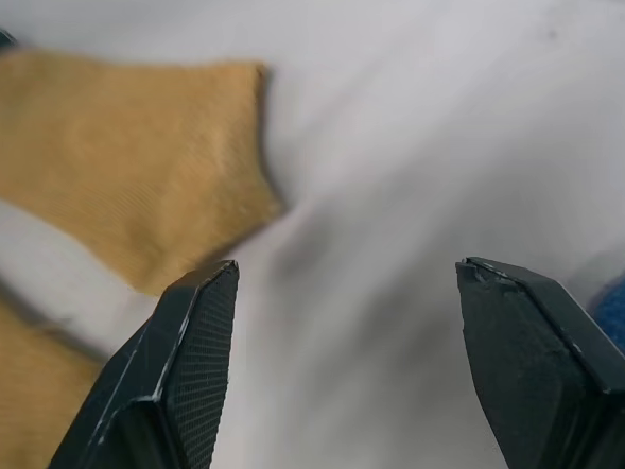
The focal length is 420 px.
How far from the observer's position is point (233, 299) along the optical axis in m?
0.100

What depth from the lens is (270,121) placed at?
0.539ft

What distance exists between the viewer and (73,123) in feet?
0.578

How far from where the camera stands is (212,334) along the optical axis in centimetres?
7.7

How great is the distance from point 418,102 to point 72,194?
13.7cm

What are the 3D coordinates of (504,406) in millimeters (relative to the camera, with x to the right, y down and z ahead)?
(34, 31, 74)

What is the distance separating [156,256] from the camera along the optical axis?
0.460 feet

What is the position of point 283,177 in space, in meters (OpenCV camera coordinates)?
(-0.010, -0.021, 0.152)

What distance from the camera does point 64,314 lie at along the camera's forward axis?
15.0cm

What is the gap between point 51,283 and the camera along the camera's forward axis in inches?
6.17

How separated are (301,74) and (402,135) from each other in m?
0.052

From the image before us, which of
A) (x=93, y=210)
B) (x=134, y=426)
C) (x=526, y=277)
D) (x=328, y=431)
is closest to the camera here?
(x=134, y=426)

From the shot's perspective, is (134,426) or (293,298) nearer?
(134,426)

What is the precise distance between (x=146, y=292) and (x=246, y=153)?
0.059m

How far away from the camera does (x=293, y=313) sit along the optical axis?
0.429 ft

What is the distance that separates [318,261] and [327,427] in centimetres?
5.0

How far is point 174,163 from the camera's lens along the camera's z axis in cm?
15.3

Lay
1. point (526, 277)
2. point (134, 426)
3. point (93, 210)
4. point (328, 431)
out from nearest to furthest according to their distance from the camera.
point (134, 426)
point (526, 277)
point (328, 431)
point (93, 210)

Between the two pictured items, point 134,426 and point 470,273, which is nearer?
point 134,426

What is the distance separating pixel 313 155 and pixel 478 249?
6.6cm

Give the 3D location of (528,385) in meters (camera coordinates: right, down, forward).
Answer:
(0.035, 0.024, 0.067)

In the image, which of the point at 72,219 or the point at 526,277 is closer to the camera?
the point at 526,277

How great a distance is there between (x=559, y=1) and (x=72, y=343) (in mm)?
219
